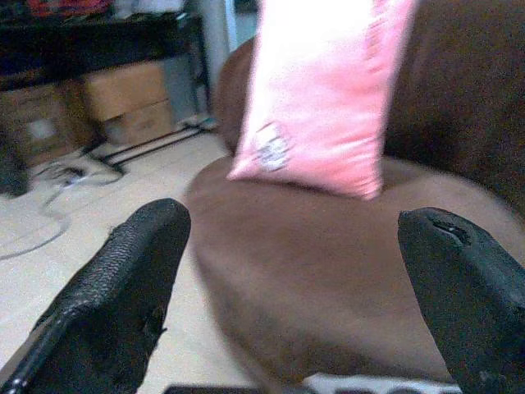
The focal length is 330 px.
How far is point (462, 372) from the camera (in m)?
0.071
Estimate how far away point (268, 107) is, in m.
0.594
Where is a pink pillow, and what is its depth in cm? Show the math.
Position in the image: (324, 91)
Edges: (250, 76), (389, 101)
Span in pixels = √((389 - 250)² + (101 - 76)²) = 141 px
True span ≈ 25.3 cm
Depth = focal length × true span / span in pixels = 330 × 25.3 / 141 = 59.2 cm
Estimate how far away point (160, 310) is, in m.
0.077
